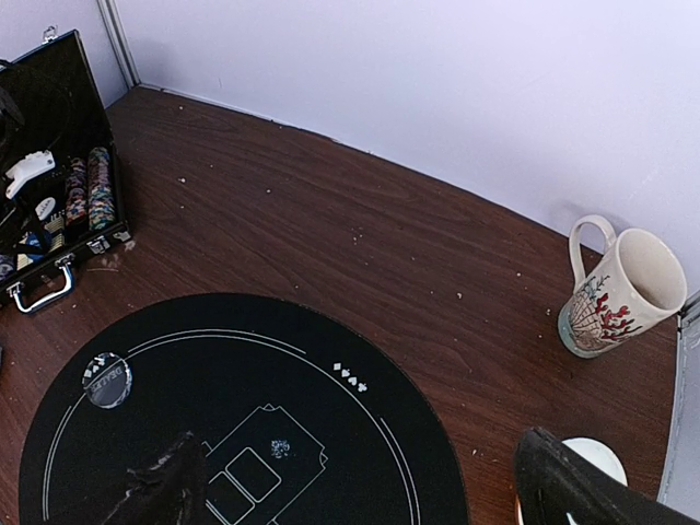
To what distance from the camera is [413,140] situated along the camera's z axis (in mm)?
489

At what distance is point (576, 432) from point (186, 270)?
478mm

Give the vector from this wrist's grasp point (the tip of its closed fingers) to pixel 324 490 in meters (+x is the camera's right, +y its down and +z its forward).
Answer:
(-0.029, 0.152, 0.196)

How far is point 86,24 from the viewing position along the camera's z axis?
52.8 centimetres

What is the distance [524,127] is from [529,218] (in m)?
0.14

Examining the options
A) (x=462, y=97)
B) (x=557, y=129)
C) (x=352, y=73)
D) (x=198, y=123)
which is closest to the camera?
(x=557, y=129)

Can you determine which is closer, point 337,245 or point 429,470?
point 429,470

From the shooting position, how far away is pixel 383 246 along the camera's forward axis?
0.44 metres

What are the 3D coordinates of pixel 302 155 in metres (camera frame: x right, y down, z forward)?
(-0.076, -0.151, 0.529)

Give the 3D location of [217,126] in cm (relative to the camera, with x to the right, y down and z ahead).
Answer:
(-23.3, -22.5, 57.4)

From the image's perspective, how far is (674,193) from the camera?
1.079ft

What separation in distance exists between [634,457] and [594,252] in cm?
28.2

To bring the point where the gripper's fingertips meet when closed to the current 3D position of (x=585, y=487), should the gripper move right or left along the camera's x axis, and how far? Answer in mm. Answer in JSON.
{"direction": "right", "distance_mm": 46}

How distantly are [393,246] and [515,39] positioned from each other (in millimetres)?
278

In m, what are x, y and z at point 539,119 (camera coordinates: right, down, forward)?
(0.215, -0.162, 0.375)

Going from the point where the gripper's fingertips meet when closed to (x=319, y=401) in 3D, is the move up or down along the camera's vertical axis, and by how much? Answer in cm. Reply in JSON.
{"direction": "down", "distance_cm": 8.1}

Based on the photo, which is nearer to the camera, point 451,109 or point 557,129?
point 557,129

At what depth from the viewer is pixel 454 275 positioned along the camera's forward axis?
0.42m

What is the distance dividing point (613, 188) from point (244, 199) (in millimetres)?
478

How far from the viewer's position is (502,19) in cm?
31.2

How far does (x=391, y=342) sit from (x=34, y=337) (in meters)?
0.45

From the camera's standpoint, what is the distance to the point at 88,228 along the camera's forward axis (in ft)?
1.37

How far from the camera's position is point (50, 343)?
34.8 cm

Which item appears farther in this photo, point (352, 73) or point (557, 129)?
point (352, 73)

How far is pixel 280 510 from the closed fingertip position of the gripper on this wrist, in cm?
25.8

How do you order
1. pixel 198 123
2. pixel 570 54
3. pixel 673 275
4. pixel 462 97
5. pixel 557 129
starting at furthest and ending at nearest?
pixel 198 123, pixel 462 97, pixel 557 129, pixel 570 54, pixel 673 275

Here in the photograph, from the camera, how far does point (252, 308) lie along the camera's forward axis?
38.8 centimetres
